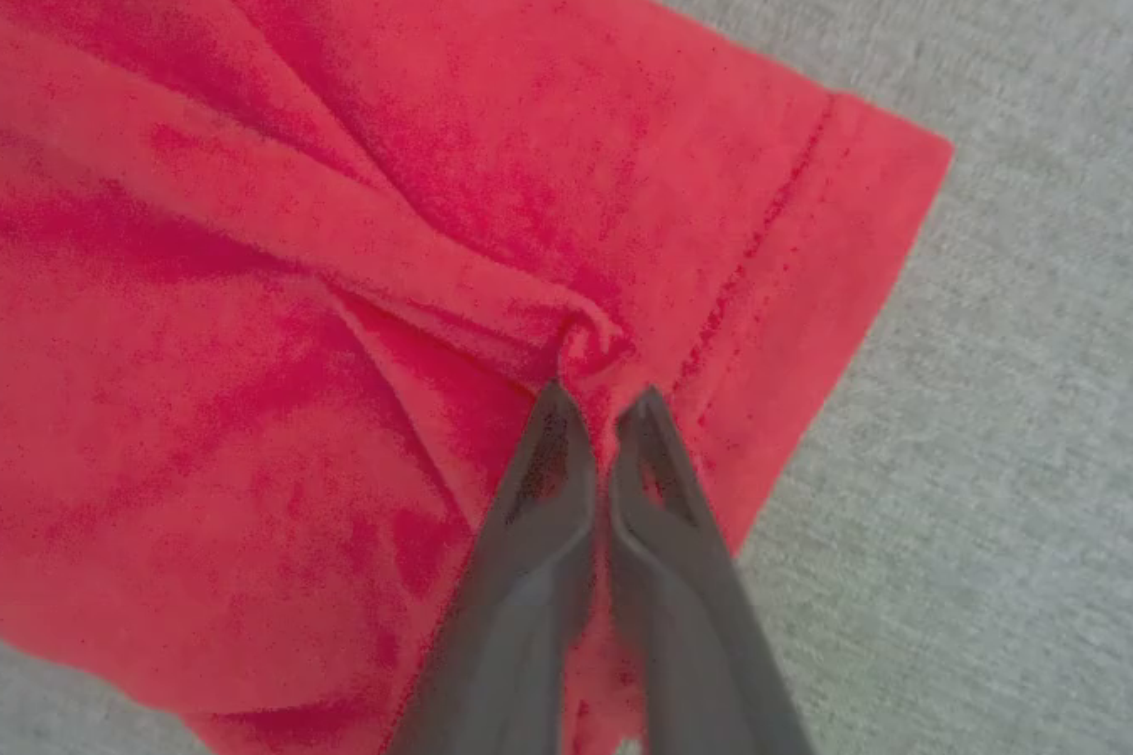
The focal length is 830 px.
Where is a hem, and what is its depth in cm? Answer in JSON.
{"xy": [787, 224], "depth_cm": 11.7}
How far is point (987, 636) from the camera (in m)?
0.12
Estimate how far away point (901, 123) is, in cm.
12.0
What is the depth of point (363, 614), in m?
0.12
